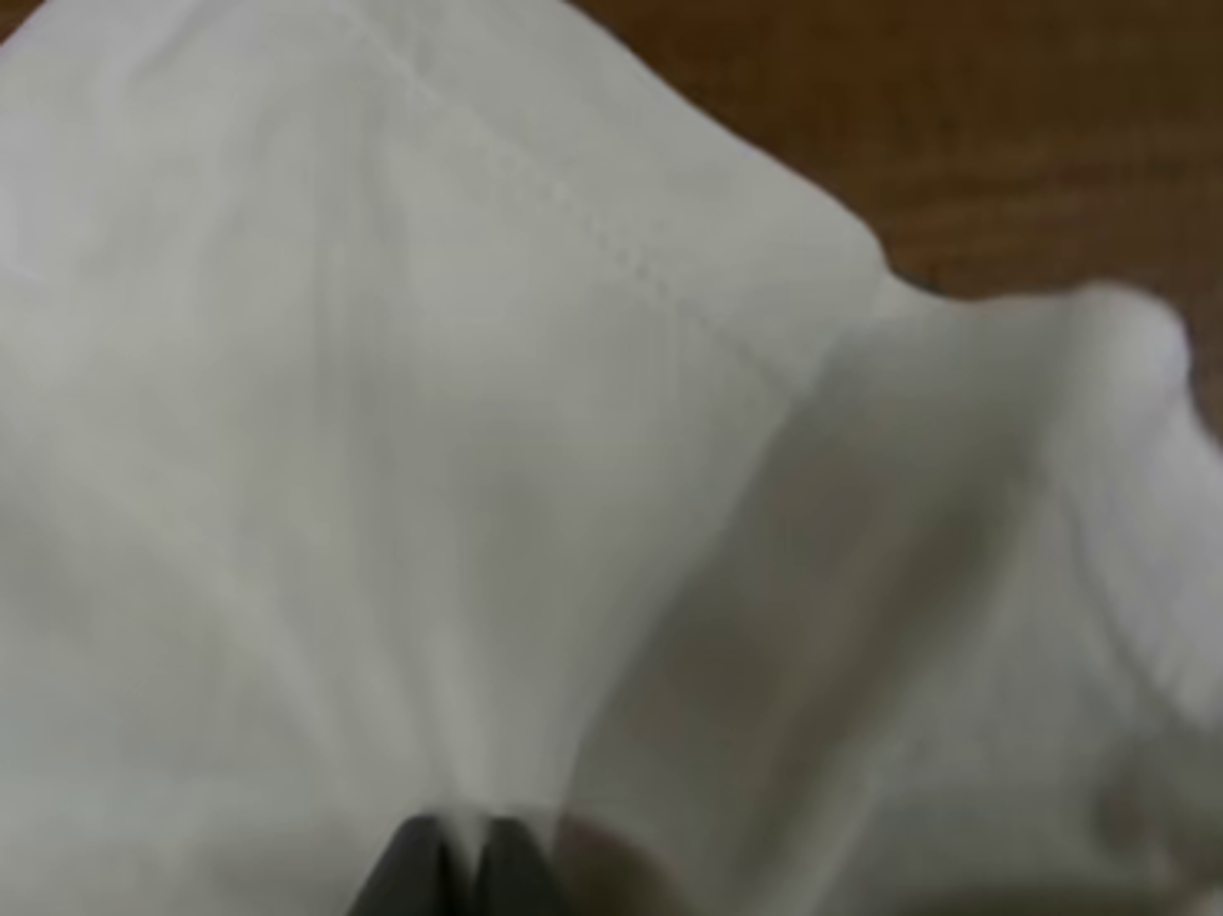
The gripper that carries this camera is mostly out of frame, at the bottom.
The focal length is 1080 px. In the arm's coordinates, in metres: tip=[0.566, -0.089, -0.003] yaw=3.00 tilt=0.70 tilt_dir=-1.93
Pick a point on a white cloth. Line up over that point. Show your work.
White cloth: pixel (315, 451)
Where the gripper would land: (442, 856)
Offset right in the picture ≈ -0.015 m
Offset up in the picture ≈ 0.040 m
Picture right, in the arm's axes = (cos(yaw), sin(yaw)) = (cos(3.00), sin(3.00)) = (-0.990, 0.141)
Picture up, in the arm's axes = (-sin(yaw), cos(yaw)) = (-0.141, -0.990)
Move = offset right * picture right + offset up * picture up = -0.015 * (-0.990, 0.141) + 0.040 * (-0.141, -0.990) = (0.009, -0.042) m
New position = tip + move = (0.566, -0.089) + (0.009, -0.042) = (0.575, -0.131) m
Length of the move = sqrt(0.009^2 + (-0.042)^2) = 0.043 m
Lined up already (within 0.02 m)? 0.043 >= 0.02, so no
